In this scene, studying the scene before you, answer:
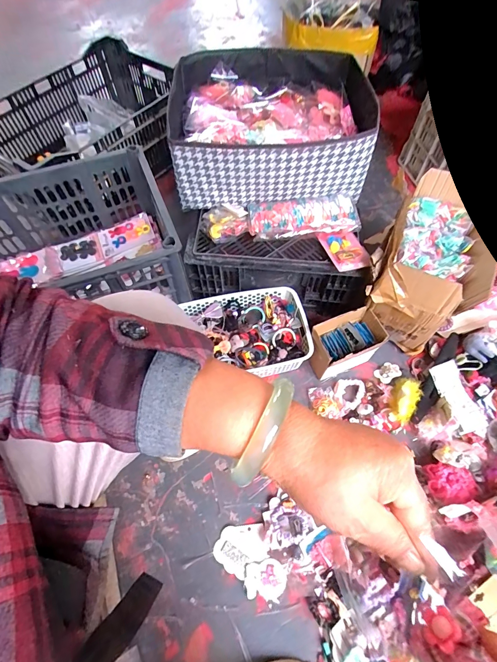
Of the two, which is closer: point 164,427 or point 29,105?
point 164,427

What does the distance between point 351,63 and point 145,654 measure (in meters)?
1.20

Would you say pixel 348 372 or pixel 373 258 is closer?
pixel 373 258

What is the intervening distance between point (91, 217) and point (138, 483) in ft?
2.33

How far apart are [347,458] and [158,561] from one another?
0.60m

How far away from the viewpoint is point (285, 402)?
20.6cm

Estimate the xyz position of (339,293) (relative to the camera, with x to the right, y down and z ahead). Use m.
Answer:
(0.213, -0.088, 0.774)

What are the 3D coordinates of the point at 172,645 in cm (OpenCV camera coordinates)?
(-13.0, 53.5, 56.3)

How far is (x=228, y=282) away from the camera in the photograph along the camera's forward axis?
799mm

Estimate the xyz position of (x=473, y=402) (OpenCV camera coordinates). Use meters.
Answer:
(0.488, 0.156, 0.718)

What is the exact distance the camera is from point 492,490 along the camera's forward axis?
2.030 feet

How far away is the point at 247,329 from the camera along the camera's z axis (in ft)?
2.44

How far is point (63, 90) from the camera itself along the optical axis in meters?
1.11

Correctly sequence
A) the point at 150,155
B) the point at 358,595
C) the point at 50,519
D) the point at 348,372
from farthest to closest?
the point at 150,155, the point at 348,372, the point at 358,595, the point at 50,519

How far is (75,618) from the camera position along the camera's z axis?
0.26 metres

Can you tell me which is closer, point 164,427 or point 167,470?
point 164,427

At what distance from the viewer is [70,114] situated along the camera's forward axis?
1.21 m

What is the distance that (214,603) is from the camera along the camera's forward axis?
0.59 meters

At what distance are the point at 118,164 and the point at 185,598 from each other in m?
0.93

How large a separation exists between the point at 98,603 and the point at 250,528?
15.59 inches

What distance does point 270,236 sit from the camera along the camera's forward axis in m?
0.72

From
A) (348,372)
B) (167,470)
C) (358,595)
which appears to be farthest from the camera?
(348,372)

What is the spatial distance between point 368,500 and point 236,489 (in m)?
0.55
